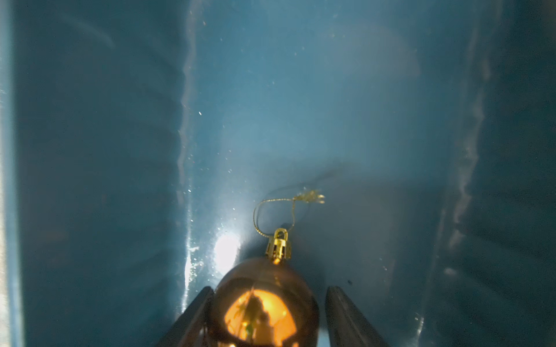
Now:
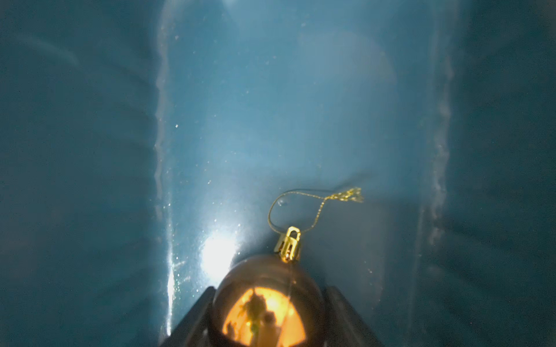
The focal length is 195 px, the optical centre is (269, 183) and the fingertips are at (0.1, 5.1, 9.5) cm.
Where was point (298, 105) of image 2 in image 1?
[324, 100]
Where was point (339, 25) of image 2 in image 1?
[372, 22]
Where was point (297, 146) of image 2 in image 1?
[320, 139]
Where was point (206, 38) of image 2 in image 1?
[234, 26]
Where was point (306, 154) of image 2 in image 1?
[329, 148]
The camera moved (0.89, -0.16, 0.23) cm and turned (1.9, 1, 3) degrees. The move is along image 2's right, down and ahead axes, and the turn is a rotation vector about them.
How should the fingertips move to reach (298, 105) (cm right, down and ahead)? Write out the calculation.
Match in image 1: (324, 100)
Lens distortion: small
With the camera's turn undone = (324, 100) rotated by (-1.9, -1, -3) degrees = (315, 105)
Disparity in x = 315 - 298 = 17 px
Pixels from centre = 315 - 269 = 46 px
Depth = (focal length * move right - pixels from centre * move ahead) / disparity = (195 * 0.89 - 46 * 0.23) / 17 = (173.55 - 10.58) / 17 = 162.97 / 17 = 9.6 cm
Right of the camera: about 1.5 cm
Down from the camera: about -3.6 cm
From the fingertips = (right, down, depth) - fingertips = (1.5, -3.6, 9.6) - (0.1, 5.1, 9.5) = (1.4, -8.7, 0.1) cm
Between the fingers? no
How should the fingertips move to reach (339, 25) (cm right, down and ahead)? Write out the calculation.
Match in image 1: (372, 22)
Lens distortion: small
With the camera's turn undone = (372, 22) rotated by (-1.9, -1, -3) degrees = (357, 29)
Disparity in x = 357 - 339 = 18 px
Pixels from centre = 357 - 269 = 88 px
Depth = (focal length * move right - pixels from centre * move ahead) / disparity = (195 * 0.89 - 88 * 0.23) / 18 = (173.55 - 20.24) / 18 = 153.31 / 18 = 8.5 cm
Right of the camera: about 3.1 cm
Down from the camera: about -6.5 cm
From the fingertips = (right, down, depth) - fingertips = (3.1, -6.5, 8.5) - (0.1, 5.1, 9.5) = (3.0, -11.6, -1.0) cm
Between the fingers? no
